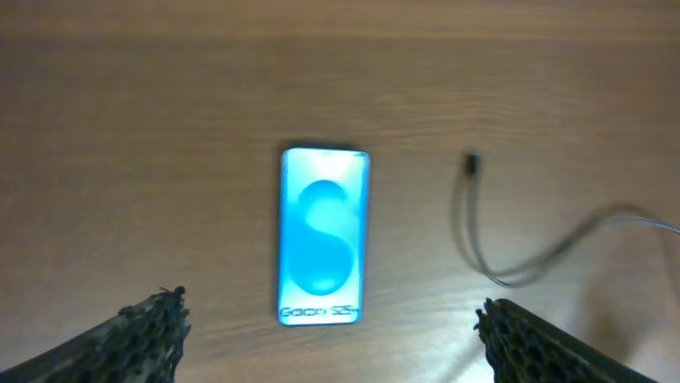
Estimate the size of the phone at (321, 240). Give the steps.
Real size ≈ 15.6 cm
Endpoints: (318, 324), (326, 149)
Size in pixels = √((326 - 318)² + (324 - 149)²) = 175 px
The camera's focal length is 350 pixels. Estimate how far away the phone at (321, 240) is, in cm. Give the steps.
Depth = focal length × real size / size in pixels = 350 × 15.6 / 175 = 31.2 cm
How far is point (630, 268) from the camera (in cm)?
38.6
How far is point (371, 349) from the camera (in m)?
0.329
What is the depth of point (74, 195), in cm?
27.1
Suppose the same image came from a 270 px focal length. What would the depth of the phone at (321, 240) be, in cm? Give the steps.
Depth = focal length × real size / size in pixels = 270 × 15.6 / 175 = 24.1 cm
